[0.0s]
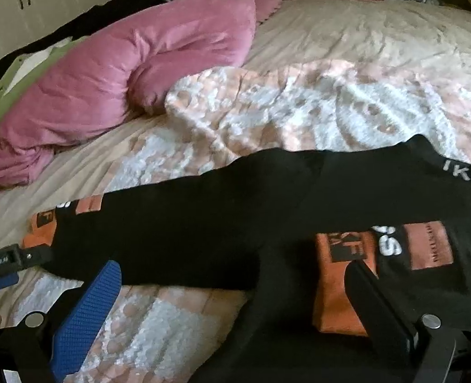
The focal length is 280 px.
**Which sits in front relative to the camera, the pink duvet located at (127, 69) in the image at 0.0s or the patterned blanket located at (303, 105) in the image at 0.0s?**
the patterned blanket

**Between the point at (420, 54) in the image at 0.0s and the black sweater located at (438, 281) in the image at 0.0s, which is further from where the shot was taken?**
the point at (420, 54) in the image at 0.0s

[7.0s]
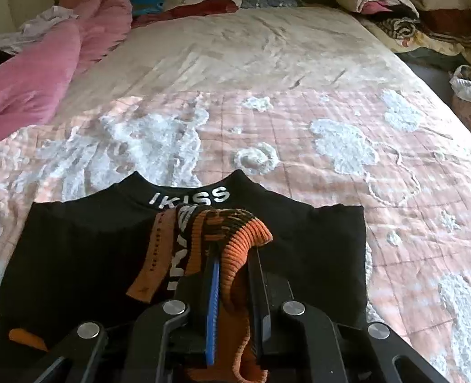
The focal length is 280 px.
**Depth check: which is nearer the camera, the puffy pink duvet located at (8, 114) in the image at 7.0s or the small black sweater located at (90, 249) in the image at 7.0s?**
the small black sweater

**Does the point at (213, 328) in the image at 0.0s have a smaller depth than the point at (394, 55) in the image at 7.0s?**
yes

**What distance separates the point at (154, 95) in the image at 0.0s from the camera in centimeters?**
48.5 centimetres

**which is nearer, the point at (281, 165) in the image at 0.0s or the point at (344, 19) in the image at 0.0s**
the point at (281, 165) in the image at 0.0s

